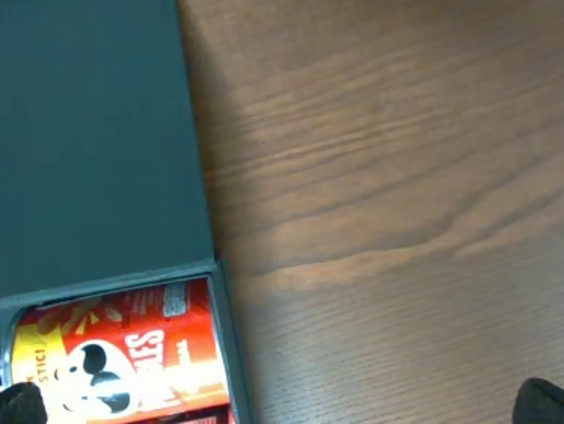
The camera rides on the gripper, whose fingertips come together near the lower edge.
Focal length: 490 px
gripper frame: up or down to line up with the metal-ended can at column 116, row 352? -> down
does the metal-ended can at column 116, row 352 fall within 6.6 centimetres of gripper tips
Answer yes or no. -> no
